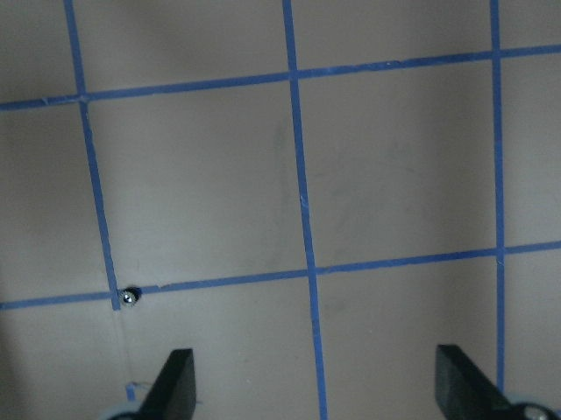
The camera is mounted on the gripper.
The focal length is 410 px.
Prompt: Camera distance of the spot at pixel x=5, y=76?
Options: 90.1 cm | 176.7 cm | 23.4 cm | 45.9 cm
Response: 45.9 cm

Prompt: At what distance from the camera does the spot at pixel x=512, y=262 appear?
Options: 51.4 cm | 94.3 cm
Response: 51.4 cm

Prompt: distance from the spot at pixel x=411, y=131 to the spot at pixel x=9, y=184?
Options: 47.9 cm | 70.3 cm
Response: 47.9 cm

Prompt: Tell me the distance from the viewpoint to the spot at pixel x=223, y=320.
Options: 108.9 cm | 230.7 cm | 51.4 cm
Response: 51.4 cm

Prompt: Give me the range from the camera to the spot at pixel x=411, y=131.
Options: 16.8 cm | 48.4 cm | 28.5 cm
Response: 48.4 cm

